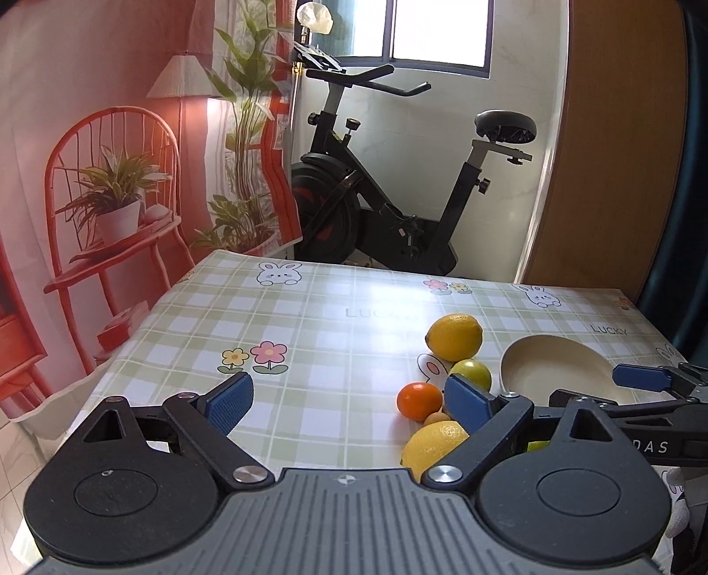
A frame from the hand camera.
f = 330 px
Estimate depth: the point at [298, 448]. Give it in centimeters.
26.3 cm.

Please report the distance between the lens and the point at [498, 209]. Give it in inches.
47.3 in.

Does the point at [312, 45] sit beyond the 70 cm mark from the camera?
Yes.

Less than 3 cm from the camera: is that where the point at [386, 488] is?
No.

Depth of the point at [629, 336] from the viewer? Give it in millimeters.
421 mm.

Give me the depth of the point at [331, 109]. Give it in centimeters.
108.3 cm.

